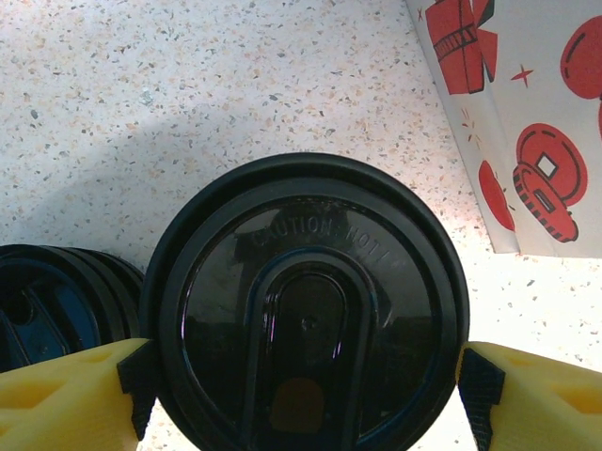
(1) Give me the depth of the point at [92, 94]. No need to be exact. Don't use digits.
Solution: twenty-one centimetres
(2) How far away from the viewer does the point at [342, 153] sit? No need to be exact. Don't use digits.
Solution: twenty-one centimetres
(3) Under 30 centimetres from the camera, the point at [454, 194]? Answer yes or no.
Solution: yes
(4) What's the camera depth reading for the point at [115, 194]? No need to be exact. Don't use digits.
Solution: twenty-one centimetres
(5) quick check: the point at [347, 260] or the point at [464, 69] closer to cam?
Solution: the point at [347, 260]
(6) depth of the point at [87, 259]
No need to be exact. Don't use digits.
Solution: sixteen centimetres
